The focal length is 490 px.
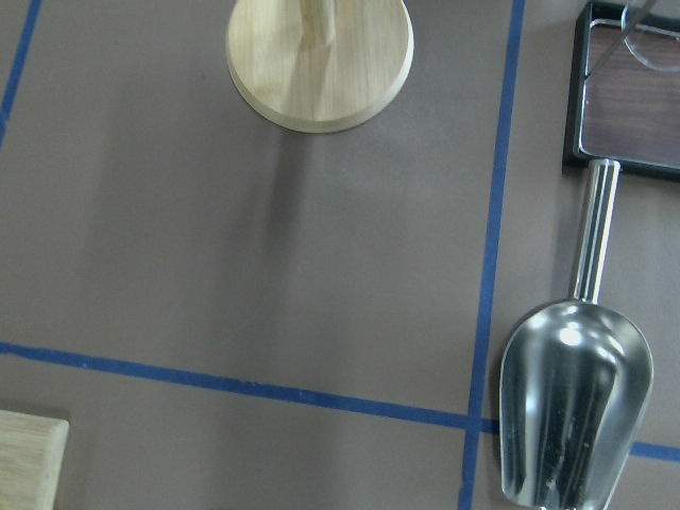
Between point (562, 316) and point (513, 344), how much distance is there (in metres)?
0.036

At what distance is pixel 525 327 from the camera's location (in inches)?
12.81

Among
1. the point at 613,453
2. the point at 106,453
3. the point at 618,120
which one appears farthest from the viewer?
the point at 618,120

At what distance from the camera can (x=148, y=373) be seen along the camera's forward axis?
0.362 m

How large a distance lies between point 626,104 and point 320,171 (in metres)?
0.246

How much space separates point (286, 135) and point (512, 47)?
19.7cm

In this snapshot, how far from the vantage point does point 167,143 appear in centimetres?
39.1

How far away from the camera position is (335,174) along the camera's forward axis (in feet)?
1.261

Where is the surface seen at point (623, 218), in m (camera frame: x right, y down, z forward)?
(0.216, -0.027, 0.375)

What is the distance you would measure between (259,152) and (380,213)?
10.7cm

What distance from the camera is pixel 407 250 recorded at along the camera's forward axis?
1.226ft

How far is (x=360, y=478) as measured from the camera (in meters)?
0.349

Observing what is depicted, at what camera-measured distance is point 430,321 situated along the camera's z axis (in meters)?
0.365

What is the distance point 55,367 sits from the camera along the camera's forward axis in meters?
0.364

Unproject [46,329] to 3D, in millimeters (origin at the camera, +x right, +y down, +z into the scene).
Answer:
(-222, 58, 368)

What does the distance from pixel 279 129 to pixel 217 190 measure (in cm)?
7.0

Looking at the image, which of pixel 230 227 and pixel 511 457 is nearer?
pixel 511 457

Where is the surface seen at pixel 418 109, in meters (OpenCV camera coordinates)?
(0.061, -0.114, 0.391)

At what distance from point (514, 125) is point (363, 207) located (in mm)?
136

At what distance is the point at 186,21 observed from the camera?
40.7 cm

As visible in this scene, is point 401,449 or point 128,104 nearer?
point 401,449

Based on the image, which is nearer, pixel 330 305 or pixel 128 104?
pixel 330 305

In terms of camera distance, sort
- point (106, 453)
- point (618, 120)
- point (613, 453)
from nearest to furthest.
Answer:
point (613, 453) < point (106, 453) < point (618, 120)
